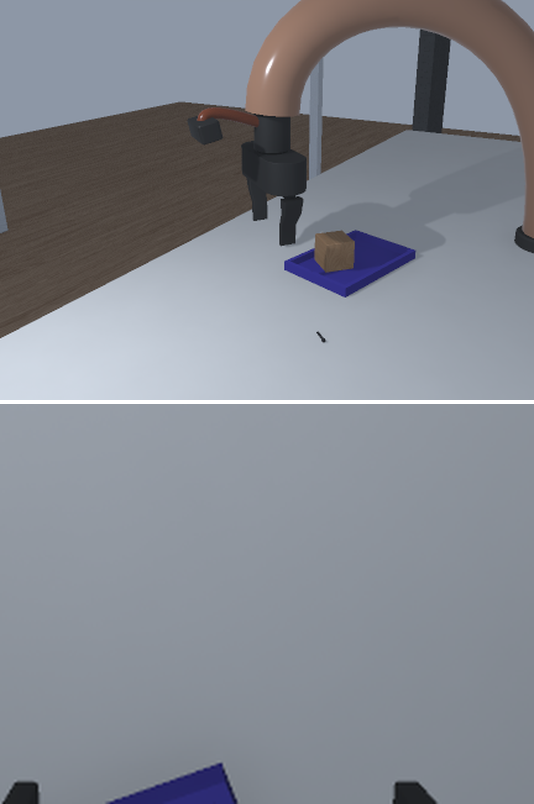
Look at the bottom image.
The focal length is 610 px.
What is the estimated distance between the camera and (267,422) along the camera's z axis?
0.655ft

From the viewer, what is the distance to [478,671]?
9.16 inches

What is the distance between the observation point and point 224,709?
0.221 meters

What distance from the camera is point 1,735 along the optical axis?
0.688ft

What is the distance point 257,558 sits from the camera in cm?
21.0
